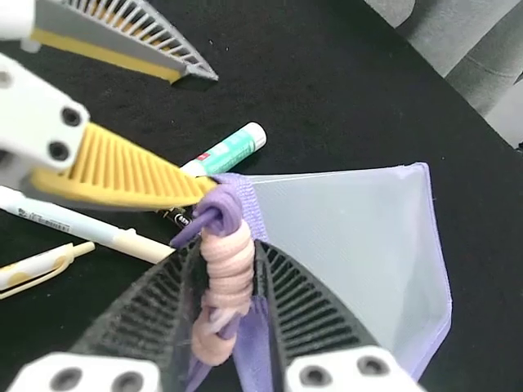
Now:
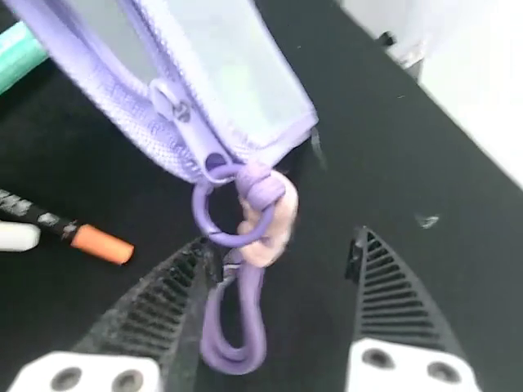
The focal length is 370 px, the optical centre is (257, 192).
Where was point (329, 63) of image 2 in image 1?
[480, 161]
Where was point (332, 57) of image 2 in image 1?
[483, 156]
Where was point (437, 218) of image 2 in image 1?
out of view
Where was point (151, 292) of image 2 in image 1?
on the gripper
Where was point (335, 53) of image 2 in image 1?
[487, 152]
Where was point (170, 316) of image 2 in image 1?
on the gripper
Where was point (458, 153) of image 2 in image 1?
out of view
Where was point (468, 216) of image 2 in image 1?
out of view
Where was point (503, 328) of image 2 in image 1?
out of view
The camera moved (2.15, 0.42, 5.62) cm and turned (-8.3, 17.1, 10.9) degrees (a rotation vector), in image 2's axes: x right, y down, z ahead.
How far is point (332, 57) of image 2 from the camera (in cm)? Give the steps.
Same point in image 1: (483, 156)
Lens distortion: small
Without the rotation = (483, 156) rotated by (8.3, -17.1, -10.9) degrees = (342, 79)
Disparity in y = 79 − 57 = 22 px
Pixels from centre = 79 − 192 = -113 px
Depth = (focal length × move down − pixels from centre × move ahead) ÷ disparity = (370 × 0.42 − (-113) × 5.62) ÷ 22 = (155.4 − (-635.06)) ÷ 22 = 790.46 ÷ 22 = 35.9 cm
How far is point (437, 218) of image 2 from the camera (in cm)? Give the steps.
Same point in image 1: out of view, so can't triangulate
Estimated depth ≈ 33.6 cm
